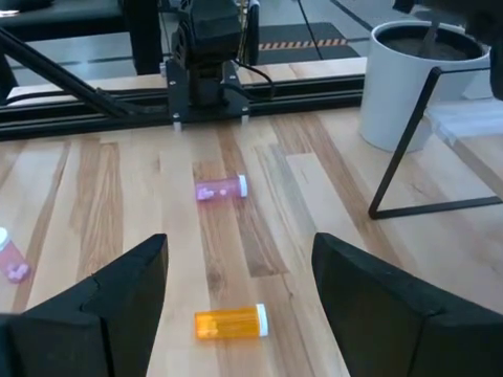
From the wrist camera view, how far is the pink bottle at pixel x=222, y=190 from the fingertips? Report lengths in cm. Number only.
Answer: 30.6
How far do the arm's fingertips sit from the orange bottle at pixel x=232, y=323? Report lengths in cm. Number only.
Answer: 20.5
